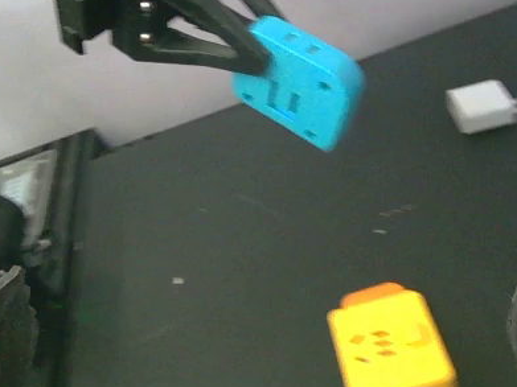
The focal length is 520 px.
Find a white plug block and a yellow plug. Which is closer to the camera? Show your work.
White plug block: pixel (481, 106), depth ≈ 53.2 cm
Yellow plug: pixel (399, 377), depth ≈ 29.2 cm
Depths: 29.2 < 53.2
Closer to the camera: yellow plug
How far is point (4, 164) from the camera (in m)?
0.763
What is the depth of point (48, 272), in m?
0.551
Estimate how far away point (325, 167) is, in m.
0.570
